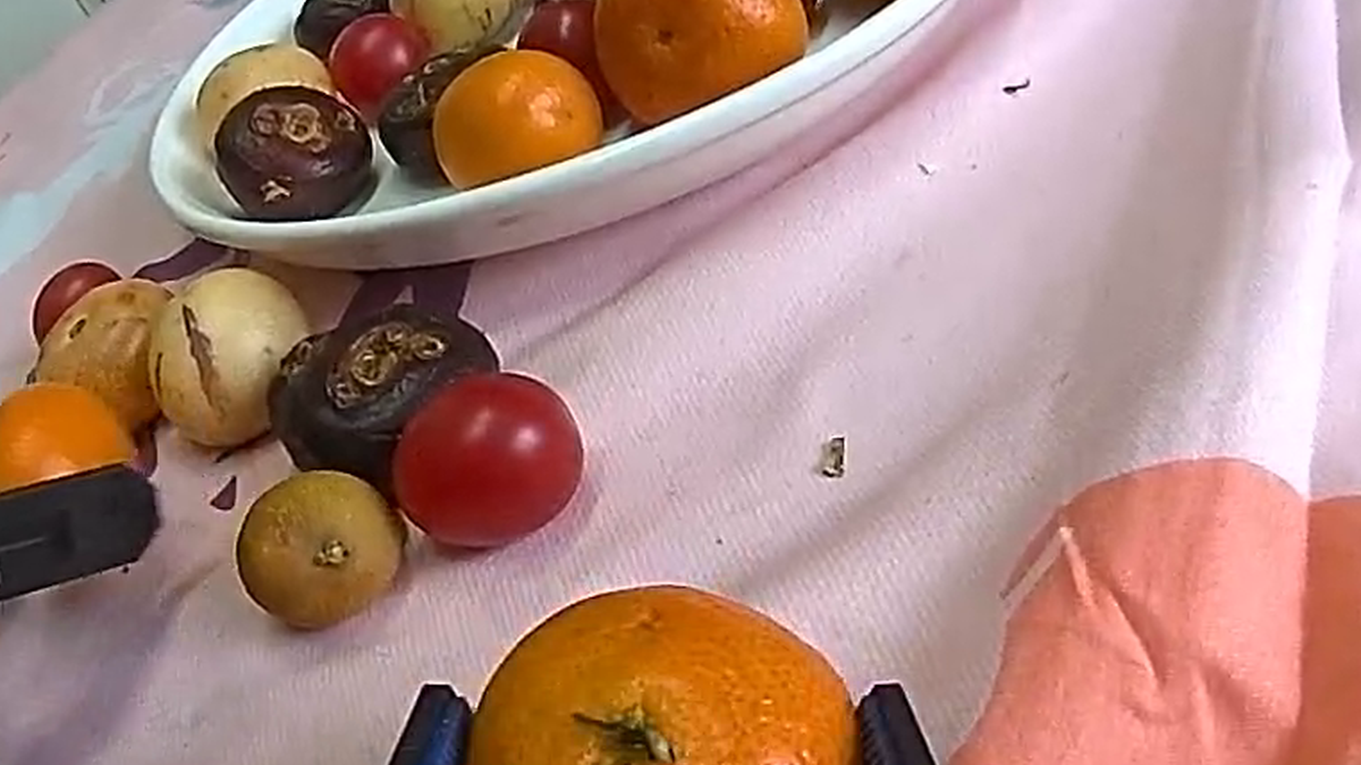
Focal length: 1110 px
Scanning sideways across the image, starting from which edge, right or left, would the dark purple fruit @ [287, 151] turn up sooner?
left
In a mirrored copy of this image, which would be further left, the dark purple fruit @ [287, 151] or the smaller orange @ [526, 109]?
the smaller orange
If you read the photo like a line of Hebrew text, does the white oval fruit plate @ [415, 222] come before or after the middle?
after
